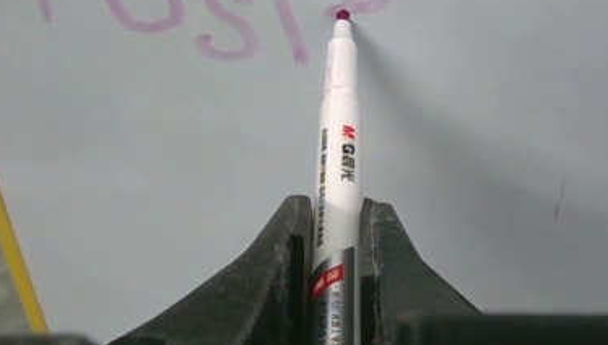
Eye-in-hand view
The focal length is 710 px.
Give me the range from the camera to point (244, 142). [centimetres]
22.2 centimetres.

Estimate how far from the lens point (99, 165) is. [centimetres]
23.3 centimetres.

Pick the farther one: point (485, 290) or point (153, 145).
Point (485, 290).

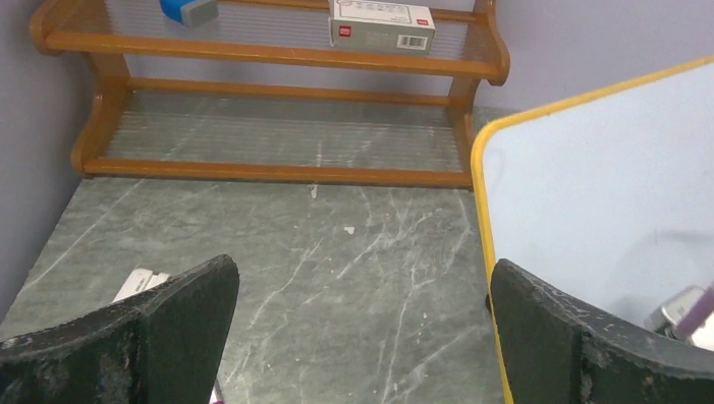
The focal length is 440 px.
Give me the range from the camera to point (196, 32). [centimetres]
49.7 centimetres.

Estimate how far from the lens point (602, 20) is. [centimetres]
62.0 centimetres.

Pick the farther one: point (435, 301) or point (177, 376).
Point (435, 301).

